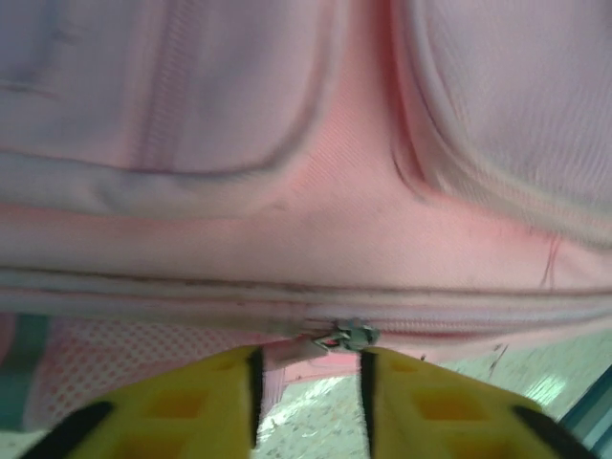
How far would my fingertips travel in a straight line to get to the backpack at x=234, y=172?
About 5.2cm.

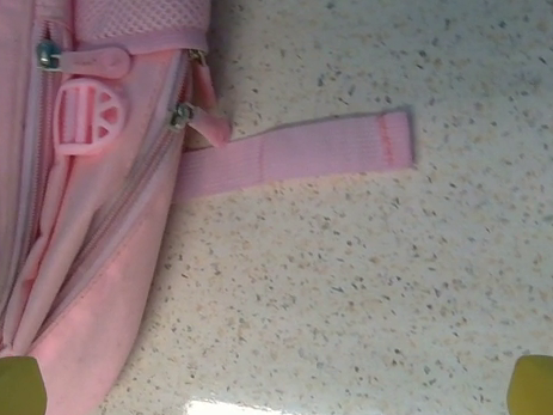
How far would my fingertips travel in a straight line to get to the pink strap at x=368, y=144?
About 14.5cm.

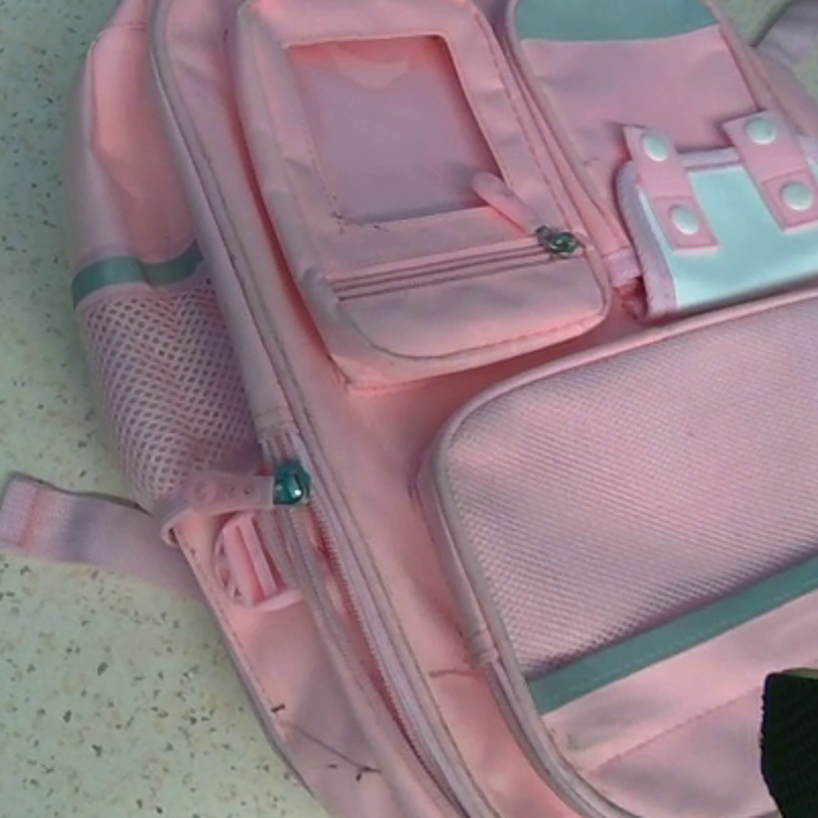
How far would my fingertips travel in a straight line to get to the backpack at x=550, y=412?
About 17.7cm.

